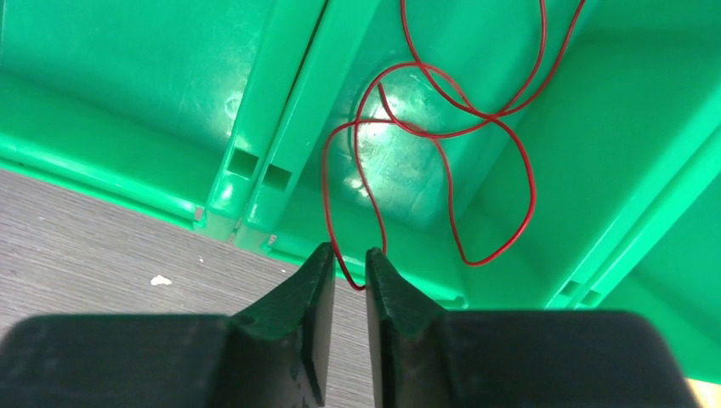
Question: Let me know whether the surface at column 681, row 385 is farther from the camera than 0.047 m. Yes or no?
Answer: no

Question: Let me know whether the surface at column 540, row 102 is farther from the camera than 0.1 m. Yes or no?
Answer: yes

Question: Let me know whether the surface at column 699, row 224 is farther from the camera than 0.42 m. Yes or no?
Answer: no

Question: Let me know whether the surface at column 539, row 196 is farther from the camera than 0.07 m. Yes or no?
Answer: yes

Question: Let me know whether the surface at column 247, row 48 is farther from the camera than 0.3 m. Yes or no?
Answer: no

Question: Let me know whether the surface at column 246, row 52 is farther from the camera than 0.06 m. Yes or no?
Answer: yes

